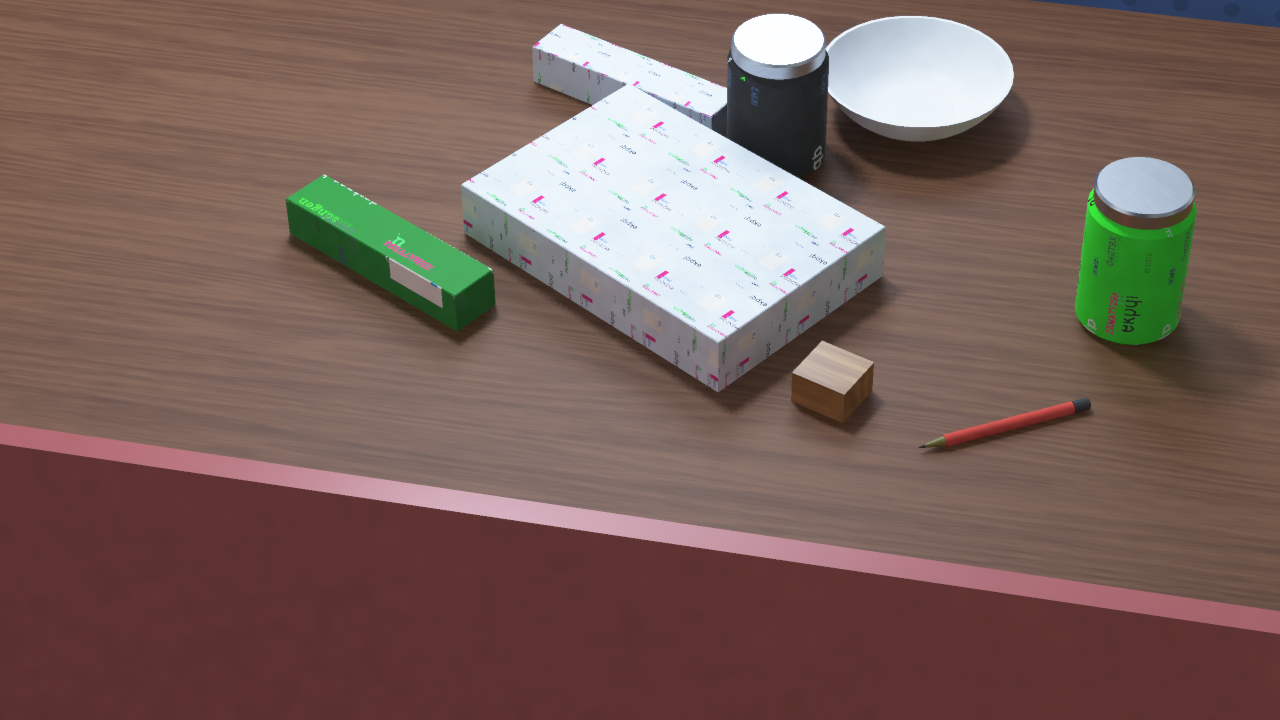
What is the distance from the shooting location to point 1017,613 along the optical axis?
67.76 inches

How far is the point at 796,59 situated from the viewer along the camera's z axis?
84.73 inches

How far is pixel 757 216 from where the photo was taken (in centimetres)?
210.9

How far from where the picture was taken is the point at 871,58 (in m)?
2.326

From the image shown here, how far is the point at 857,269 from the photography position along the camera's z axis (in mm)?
2096

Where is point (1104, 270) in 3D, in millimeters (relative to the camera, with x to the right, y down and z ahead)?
(353, -68, 2022)

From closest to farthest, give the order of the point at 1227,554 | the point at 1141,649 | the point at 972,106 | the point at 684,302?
the point at 1141,649, the point at 1227,554, the point at 684,302, the point at 972,106

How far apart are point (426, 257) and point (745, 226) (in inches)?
9.96

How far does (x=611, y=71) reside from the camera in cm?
228.5

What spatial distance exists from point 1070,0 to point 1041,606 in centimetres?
107.7

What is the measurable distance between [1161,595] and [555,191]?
655 mm

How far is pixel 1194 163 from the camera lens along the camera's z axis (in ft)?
7.344

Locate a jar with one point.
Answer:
[779, 91]

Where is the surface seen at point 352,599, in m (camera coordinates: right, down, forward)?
(-0.201, 0.167, 1.856)

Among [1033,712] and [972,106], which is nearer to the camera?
[1033,712]

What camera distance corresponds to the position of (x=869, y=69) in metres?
2.323

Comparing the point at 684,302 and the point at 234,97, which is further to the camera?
the point at 234,97

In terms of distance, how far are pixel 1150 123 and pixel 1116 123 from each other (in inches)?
1.14
